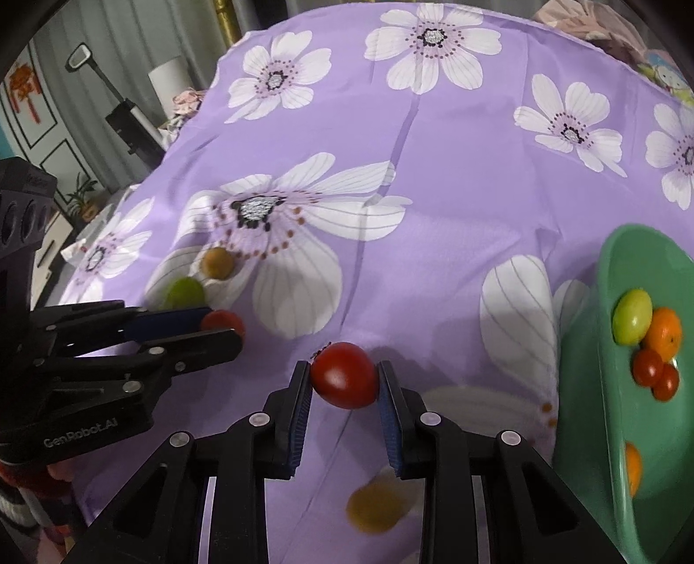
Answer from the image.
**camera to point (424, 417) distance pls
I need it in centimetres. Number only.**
7.4

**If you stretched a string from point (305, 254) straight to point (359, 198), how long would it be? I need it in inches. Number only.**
2.5

